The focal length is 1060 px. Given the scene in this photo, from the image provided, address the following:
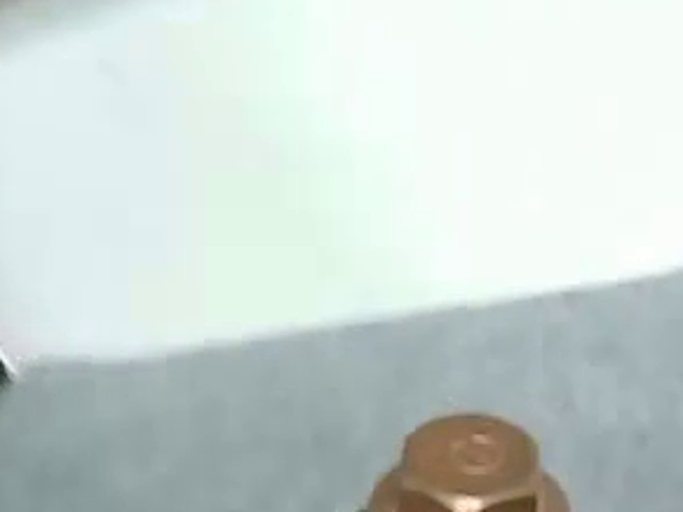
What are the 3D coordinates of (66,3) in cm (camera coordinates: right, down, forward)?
(-14.0, -13.1, 59.9)

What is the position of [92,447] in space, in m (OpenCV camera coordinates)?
(-0.141, 0.111, 0.639)

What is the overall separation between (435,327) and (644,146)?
157 mm

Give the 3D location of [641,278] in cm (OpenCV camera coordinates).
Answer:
(14.7, 1.0, 50.8)

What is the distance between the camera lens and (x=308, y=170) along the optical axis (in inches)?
22.80

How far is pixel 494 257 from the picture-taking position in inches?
21.65

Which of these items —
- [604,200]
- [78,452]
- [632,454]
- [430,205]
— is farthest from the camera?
[78,452]

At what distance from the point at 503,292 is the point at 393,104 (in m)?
0.11

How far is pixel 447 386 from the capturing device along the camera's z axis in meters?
0.51

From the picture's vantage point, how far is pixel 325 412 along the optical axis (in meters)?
0.54

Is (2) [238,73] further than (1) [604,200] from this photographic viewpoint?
Yes

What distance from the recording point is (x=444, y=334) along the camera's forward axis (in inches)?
21.85

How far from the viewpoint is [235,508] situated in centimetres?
49.8

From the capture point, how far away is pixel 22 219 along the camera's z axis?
71.3 cm

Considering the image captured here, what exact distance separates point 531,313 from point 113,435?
26.1cm

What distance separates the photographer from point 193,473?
54.9 cm

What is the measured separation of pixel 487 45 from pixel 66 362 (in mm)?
422

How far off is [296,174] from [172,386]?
0.548ft

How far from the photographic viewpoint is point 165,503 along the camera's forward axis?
20.99 inches

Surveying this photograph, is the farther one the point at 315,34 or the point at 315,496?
the point at 315,34

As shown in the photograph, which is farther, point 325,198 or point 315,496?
point 325,198

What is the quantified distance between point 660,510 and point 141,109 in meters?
0.38

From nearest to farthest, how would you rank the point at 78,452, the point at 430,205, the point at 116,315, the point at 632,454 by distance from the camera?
the point at 632,454
the point at 430,205
the point at 78,452
the point at 116,315
